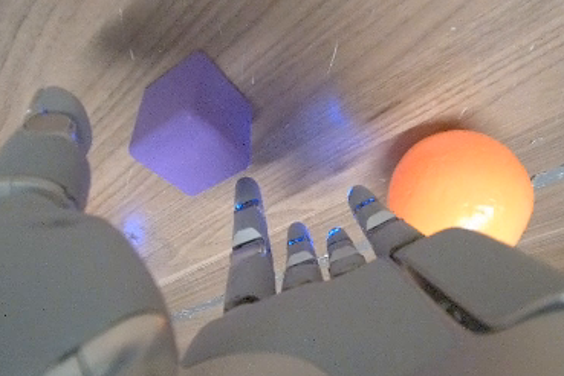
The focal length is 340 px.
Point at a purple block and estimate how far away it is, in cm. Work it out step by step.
Position in the image: (191, 133)
Edge pixels: (152, 85), (230, 175)
Size in the image = sqrt((230 - 152)^2 + (175 - 85)^2) = 119 px
True size: about 5.4 cm
Depth = focal length * true size / size in the image = 340 * 5.4 / 119 = 15.4 cm
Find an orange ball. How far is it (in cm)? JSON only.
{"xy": [460, 181], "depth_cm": 16.5}
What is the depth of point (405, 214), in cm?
17.6
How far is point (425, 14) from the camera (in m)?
0.151
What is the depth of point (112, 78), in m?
0.169
